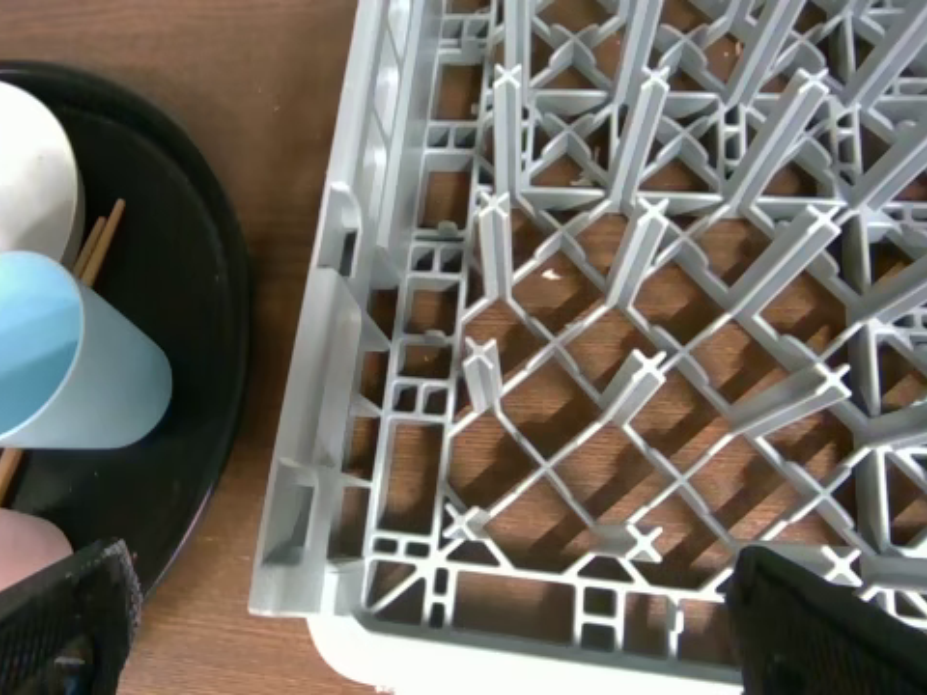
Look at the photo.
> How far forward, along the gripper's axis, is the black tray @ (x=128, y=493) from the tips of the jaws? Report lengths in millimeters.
170 millimetres.
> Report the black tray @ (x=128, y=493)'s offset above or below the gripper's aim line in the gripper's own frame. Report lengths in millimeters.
117 millimetres down.
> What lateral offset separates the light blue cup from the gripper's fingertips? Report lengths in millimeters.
181 millimetres to the left.
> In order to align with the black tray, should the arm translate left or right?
Left.
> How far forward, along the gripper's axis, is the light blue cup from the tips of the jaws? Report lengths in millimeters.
180 millimetres.
